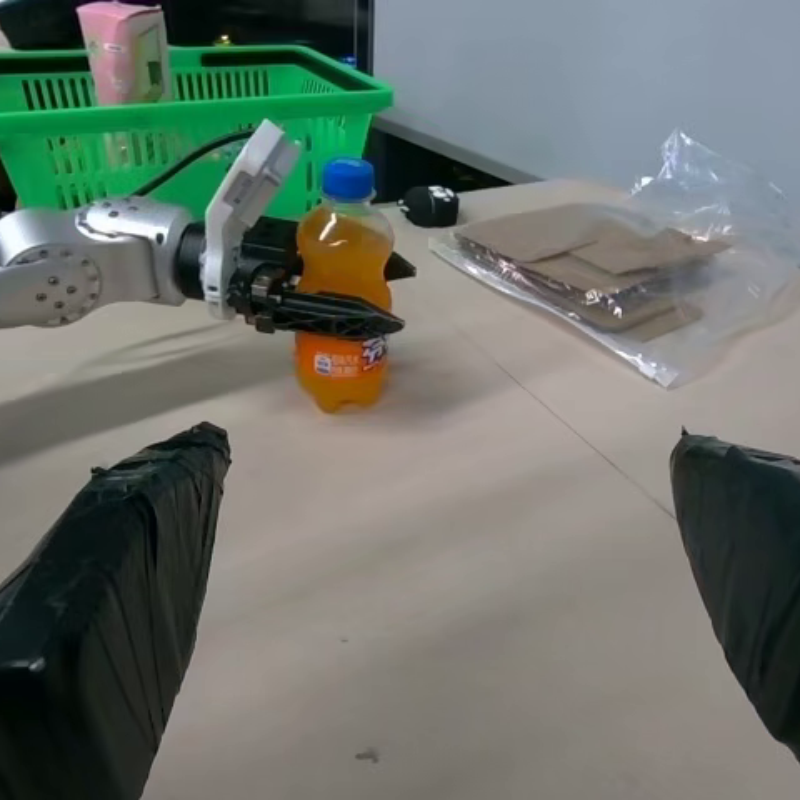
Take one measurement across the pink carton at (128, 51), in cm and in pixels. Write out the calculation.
Real size ~ 7.4 cm
Endpoints: (88, 56), (166, 48)
Size in the image = sqrt((166 - 88)**2 + (56 - 48)**2) = 78 px
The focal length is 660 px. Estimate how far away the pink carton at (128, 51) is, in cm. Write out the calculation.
Depth = focal length * real size / size in the image = 660 * 7.4 / 78 = 62.6 cm
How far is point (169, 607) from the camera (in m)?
0.078
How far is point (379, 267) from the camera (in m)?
0.381
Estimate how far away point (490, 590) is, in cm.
30.9
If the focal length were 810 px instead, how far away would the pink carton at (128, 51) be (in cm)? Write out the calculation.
Depth = focal length * real size / size in the image = 810 * 7.4 / 78 = 76.8 cm
